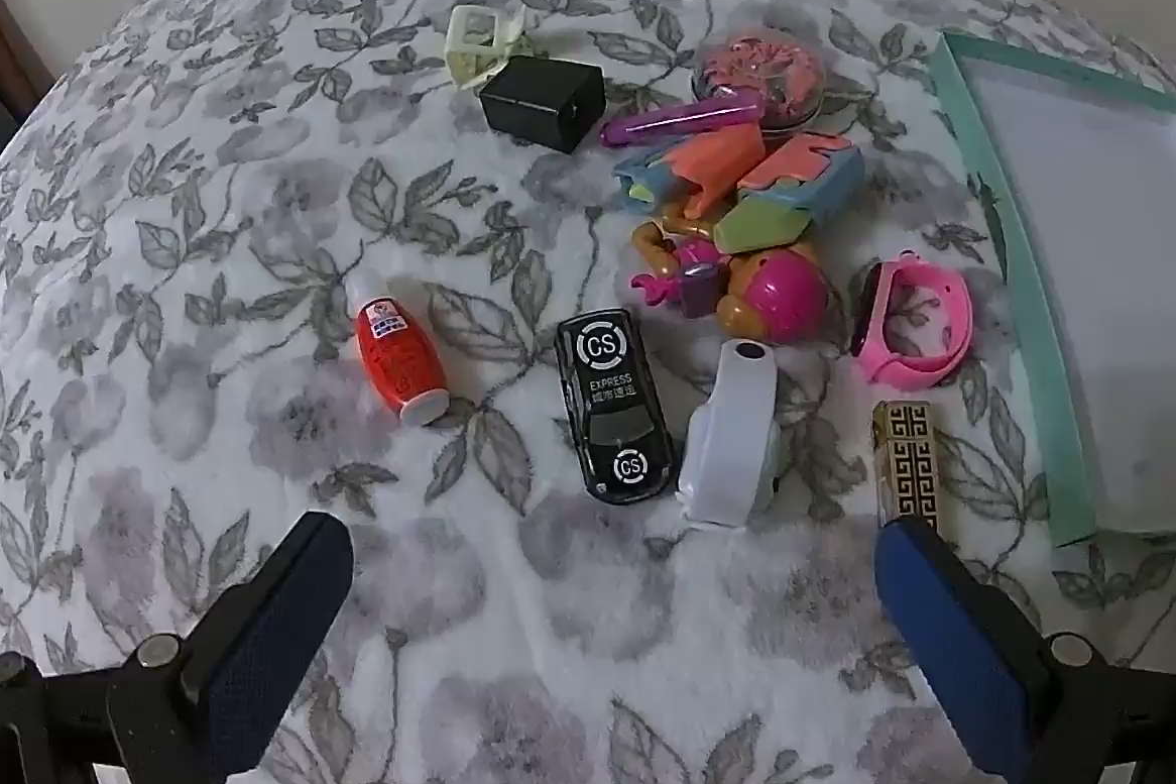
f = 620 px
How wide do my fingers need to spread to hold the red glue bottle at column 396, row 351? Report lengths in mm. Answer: 27 mm.
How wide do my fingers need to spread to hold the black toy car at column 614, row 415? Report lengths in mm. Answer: 31 mm.
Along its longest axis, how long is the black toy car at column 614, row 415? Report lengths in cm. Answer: 6.8 cm.
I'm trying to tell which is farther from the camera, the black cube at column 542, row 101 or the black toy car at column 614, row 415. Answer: The black cube.
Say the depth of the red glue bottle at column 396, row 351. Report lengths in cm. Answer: 22.9 cm.
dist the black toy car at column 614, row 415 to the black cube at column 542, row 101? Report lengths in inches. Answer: 6.3 in.
